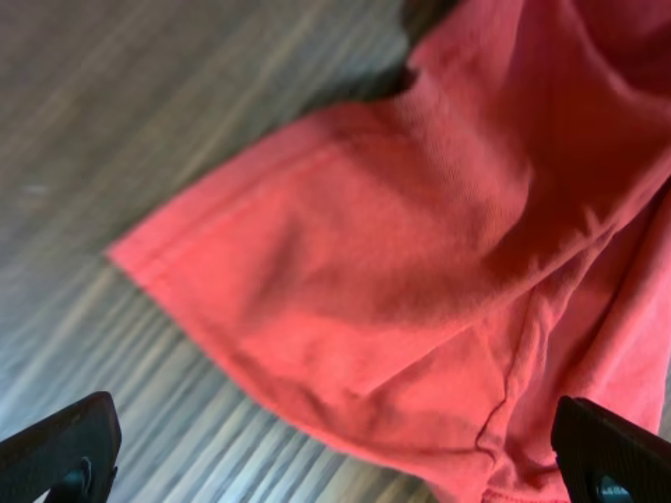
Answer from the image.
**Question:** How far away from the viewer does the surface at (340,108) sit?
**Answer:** About 5.8 in

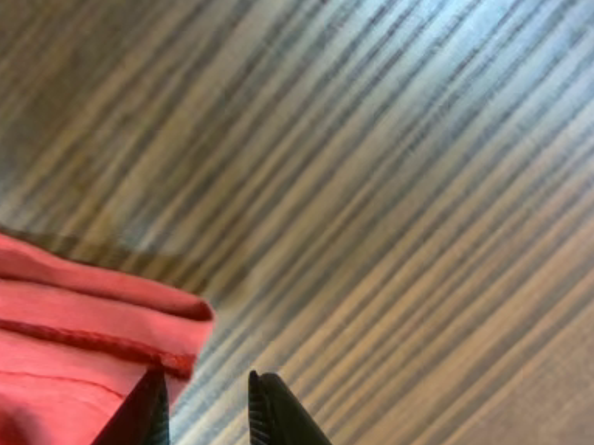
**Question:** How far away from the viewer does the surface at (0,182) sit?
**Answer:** About 2.8 in

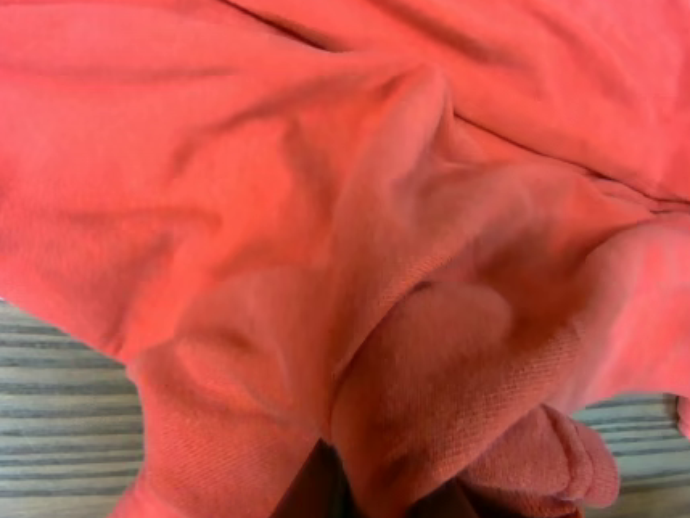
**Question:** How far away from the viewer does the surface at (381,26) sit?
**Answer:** About 8.3 in

